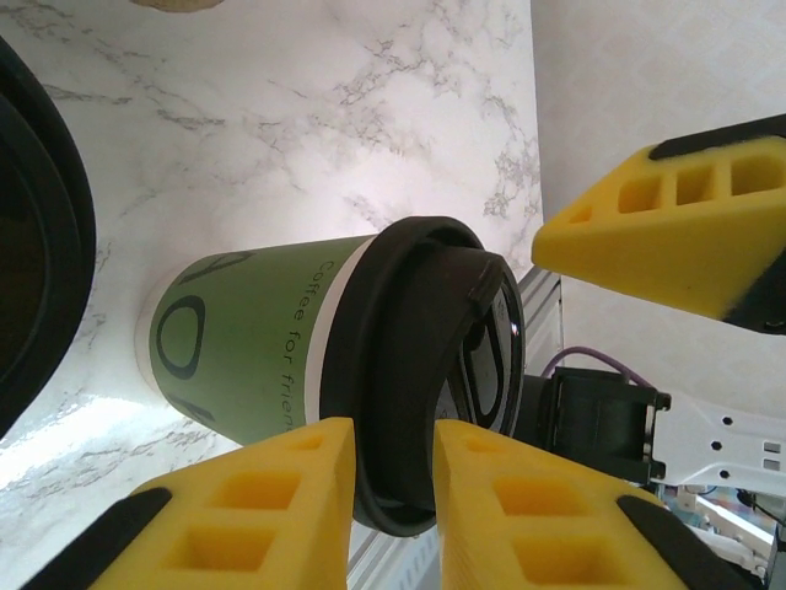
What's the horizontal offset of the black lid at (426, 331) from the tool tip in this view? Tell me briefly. Just about 0.6 cm right.
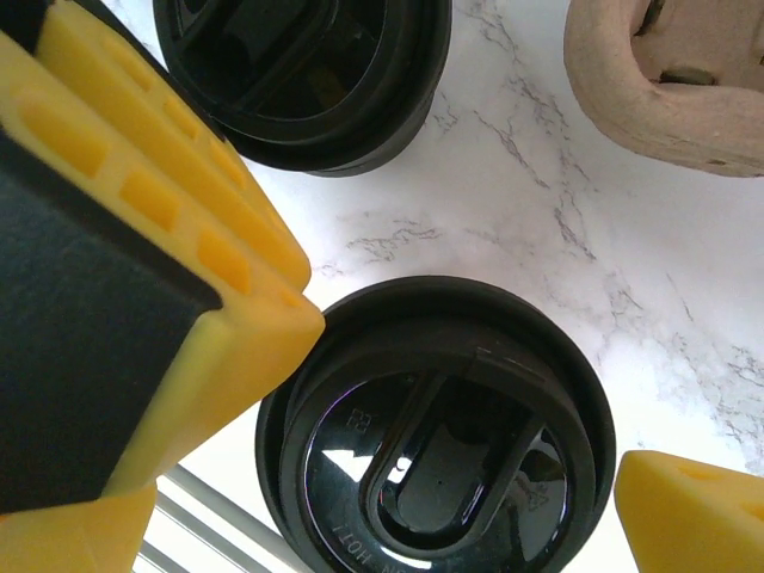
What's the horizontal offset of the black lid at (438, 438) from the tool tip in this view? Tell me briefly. Just about 1.2 cm right.
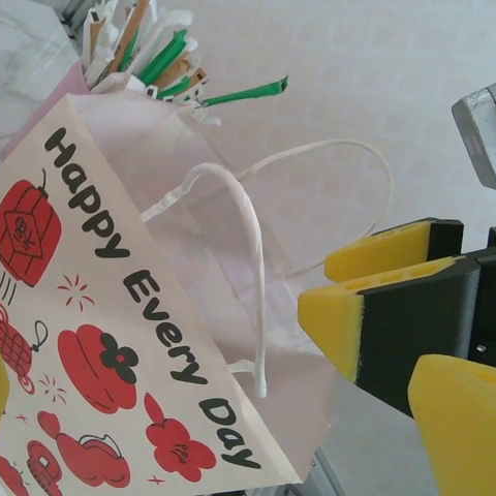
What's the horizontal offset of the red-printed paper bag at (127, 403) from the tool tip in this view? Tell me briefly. Just about 4.5 cm left.
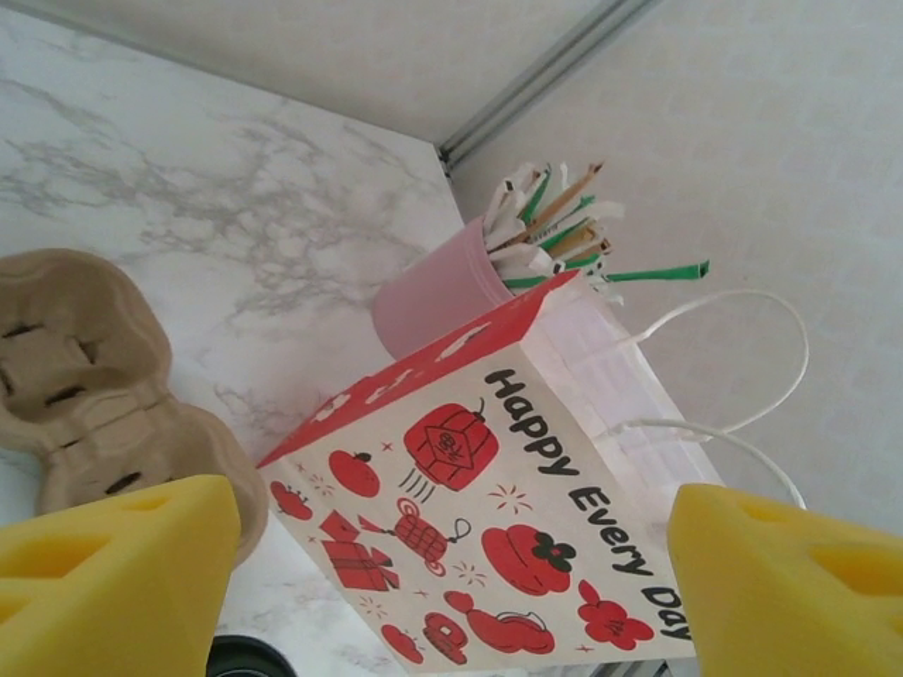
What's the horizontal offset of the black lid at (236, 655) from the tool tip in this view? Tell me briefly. Just about 10.1 cm left.
